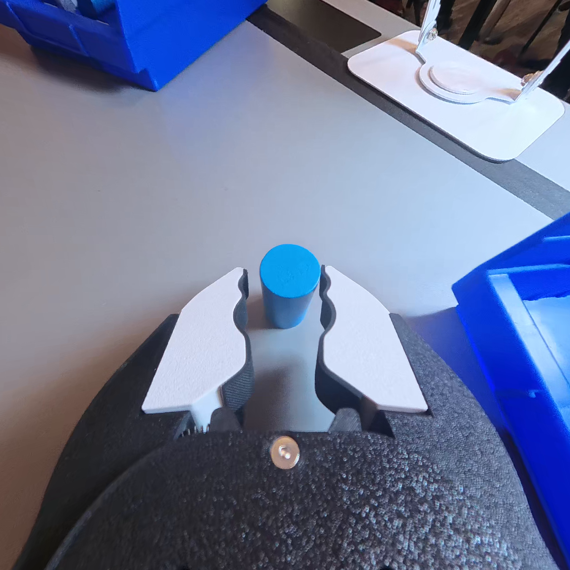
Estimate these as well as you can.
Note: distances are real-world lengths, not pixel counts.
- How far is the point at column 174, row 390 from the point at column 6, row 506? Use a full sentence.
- The direct distance between the point at column 174, row 390 and the point at column 6, row 506 works out to 0.149 meters.
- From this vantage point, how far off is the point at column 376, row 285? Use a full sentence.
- The z-distance from the camera to the point at column 376, row 285 is 0.181 meters.
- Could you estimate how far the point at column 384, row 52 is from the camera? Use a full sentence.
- In camera coordinates, the point at column 384, row 52 has a depth of 0.311 meters.
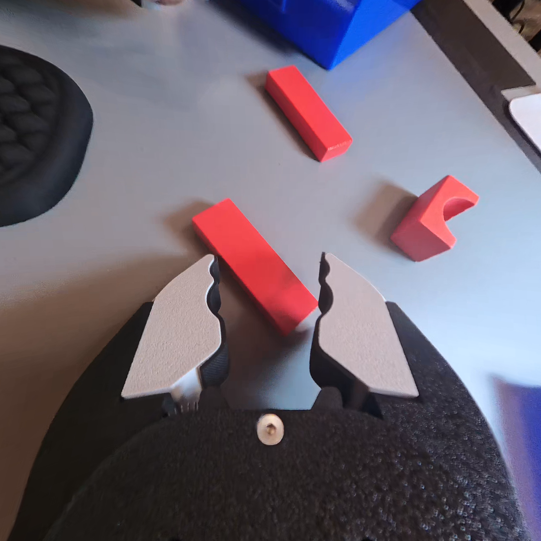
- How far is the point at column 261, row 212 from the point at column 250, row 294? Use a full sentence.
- The direct distance between the point at column 261, row 212 and the point at column 250, row 294 works out to 0.065 meters.
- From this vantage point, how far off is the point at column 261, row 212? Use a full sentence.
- The z-distance from the camera to the point at column 261, row 212 is 0.167 meters.
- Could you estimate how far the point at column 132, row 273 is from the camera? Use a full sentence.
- In camera coordinates, the point at column 132, row 273 has a depth of 0.136 meters.
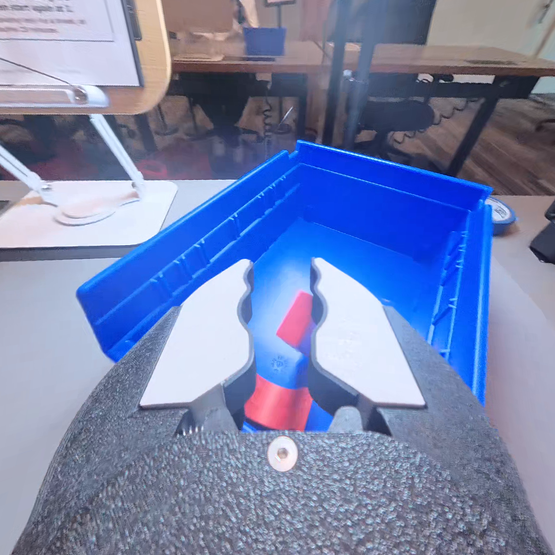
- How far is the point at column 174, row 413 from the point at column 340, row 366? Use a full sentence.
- The direct distance between the point at column 174, row 413 and the point at column 340, row 366 works out to 0.045 meters.
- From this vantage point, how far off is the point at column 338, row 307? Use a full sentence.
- The z-distance from the camera to the point at column 338, row 307 is 0.093 meters.
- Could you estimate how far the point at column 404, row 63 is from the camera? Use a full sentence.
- In camera coordinates, the point at column 404, row 63 has a depth of 1.210 meters.
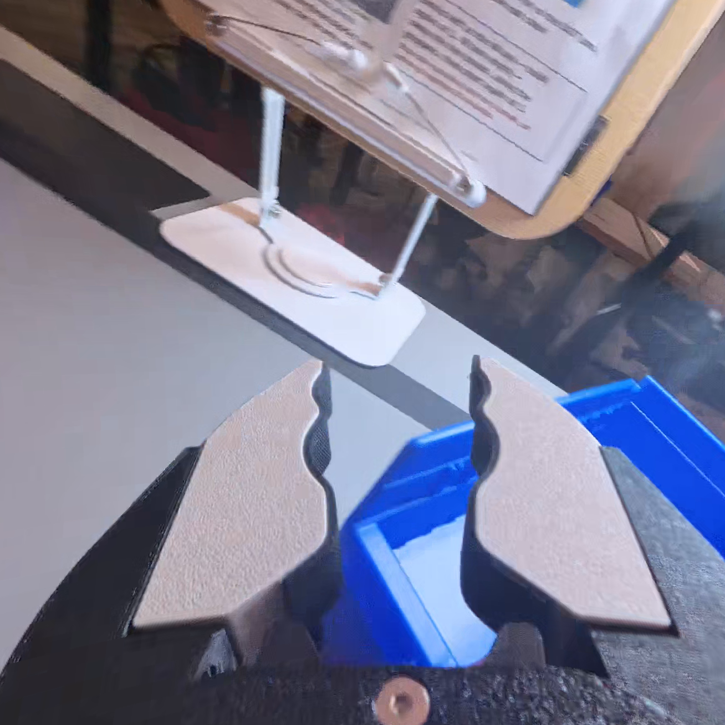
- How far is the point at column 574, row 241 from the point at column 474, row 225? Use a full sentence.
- The direct distance between the point at column 574, row 241 and the point at column 474, row 225 works out to 0.698 meters.
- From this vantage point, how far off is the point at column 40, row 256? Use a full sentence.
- The z-distance from the camera to the point at column 40, row 256 is 0.328 meters.
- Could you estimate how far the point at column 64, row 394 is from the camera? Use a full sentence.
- In camera coordinates, the point at column 64, row 394 has a depth of 0.257 meters.
